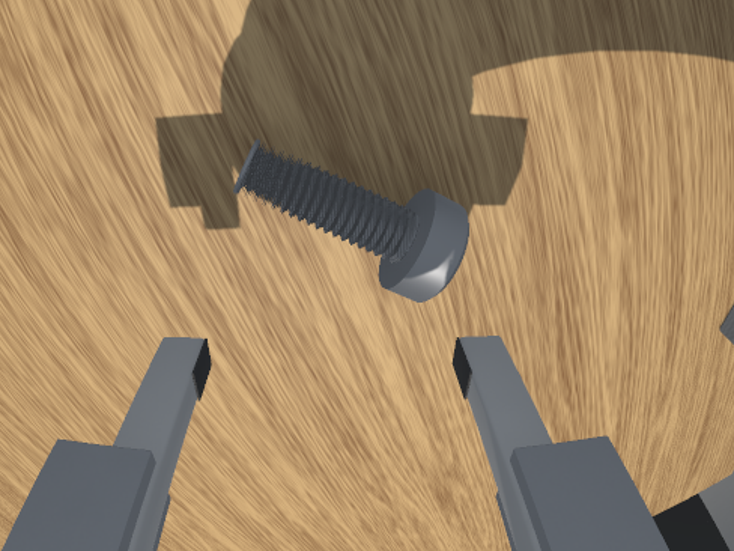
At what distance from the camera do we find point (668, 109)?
6.32 inches

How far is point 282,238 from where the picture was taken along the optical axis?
17.8cm

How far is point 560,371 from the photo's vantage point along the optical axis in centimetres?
22.7

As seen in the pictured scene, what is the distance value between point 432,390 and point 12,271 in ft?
0.698

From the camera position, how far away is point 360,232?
15.0 centimetres

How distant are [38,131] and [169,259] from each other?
0.077 meters

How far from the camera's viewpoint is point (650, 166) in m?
0.173

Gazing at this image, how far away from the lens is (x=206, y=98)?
148mm

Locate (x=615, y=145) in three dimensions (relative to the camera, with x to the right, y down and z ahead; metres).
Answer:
(0.103, -0.053, 0.168)

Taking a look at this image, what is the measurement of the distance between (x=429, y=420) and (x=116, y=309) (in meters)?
0.165

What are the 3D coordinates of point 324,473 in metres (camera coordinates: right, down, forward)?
(-0.024, 0.115, 0.253)

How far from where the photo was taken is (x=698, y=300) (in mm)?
214

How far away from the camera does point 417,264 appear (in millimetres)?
145
